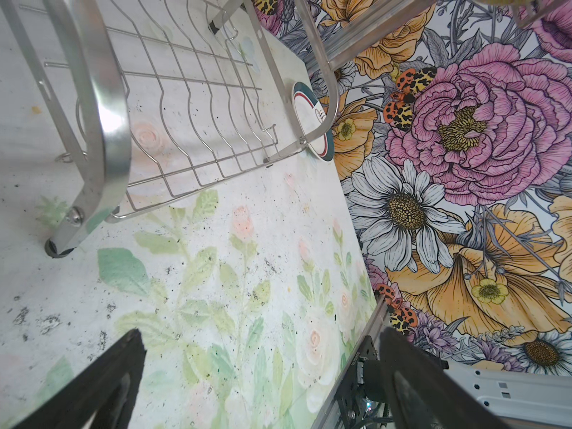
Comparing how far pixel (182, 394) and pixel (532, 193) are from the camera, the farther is pixel (532, 193).
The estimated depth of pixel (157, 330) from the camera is 20.7 cm.
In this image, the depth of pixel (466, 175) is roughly 64.5 cm.
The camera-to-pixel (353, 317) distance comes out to 55.8 cm.
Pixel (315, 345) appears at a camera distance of 40.5 cm.
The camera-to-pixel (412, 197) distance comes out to 71.1 cm.
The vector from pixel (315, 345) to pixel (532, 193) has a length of 58.7 cm.
